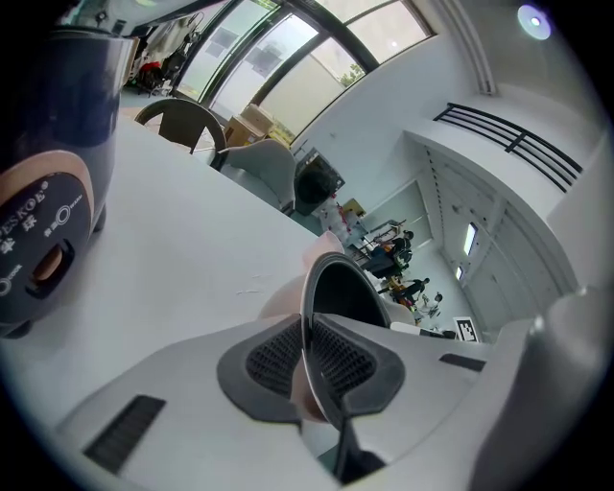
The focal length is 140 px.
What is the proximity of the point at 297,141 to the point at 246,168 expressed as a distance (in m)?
2.35

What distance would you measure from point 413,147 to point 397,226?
7.390 feet

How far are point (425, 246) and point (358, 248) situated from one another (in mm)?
3631

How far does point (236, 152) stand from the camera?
81.5 centimetres

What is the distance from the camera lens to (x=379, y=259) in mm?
4273

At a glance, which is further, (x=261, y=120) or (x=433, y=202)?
(x=433, y=202)

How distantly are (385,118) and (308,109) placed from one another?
64.09 inches

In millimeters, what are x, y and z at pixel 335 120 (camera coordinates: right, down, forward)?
(555, -2458, 2384)

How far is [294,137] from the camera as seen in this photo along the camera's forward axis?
2.82 meters

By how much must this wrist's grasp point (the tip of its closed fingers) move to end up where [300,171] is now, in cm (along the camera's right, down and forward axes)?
(-11.6, -122.7, 212.2)

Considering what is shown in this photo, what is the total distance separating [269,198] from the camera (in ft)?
3.45

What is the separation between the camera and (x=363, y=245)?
493.9cm

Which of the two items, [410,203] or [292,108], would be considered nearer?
[292,108]

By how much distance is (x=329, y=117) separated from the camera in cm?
234.5

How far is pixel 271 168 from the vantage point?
1.02 metres

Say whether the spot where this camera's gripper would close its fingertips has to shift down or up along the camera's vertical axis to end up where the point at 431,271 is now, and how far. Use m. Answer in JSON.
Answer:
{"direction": "down", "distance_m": 1.217}

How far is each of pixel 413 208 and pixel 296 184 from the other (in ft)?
13.24

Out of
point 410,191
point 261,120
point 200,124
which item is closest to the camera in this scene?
point 200,124

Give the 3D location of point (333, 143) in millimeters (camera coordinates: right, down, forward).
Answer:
(549, -2121, 2722)

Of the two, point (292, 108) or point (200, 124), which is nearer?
point (200, 124)

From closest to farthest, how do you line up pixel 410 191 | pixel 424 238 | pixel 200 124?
pixel 200 124 → pixel 410 191 → pixel 424 238

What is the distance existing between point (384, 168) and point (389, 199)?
40.57 inches

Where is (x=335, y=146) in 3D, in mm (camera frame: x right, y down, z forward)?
(597, -2084, 2771)

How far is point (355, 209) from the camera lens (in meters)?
4.00

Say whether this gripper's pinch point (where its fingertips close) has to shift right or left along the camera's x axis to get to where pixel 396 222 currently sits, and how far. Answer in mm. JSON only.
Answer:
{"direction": "right", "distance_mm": 2710}

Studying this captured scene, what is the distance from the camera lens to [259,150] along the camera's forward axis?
90.2cm

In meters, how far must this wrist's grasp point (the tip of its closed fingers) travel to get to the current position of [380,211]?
4.72
